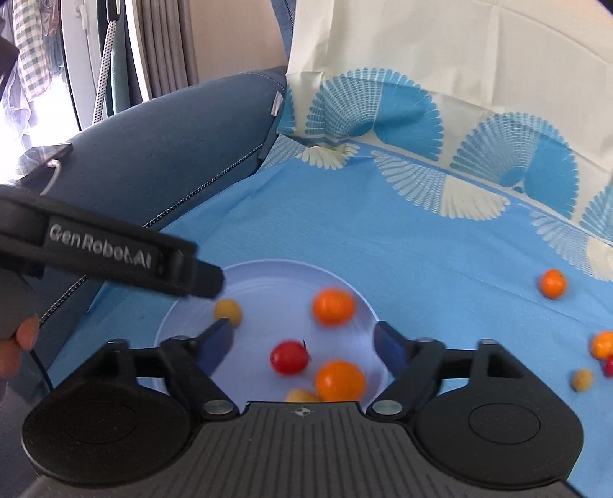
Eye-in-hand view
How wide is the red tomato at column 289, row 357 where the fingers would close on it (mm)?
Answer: 31 millimetres
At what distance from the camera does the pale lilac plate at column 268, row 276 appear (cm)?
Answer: 28.6 centimetres
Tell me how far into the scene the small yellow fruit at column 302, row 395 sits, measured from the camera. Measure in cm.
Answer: 19.2 centimetres
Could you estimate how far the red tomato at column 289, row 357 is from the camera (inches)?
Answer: 8.3 inches
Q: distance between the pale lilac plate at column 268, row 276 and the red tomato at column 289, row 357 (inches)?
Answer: 3.8 inches
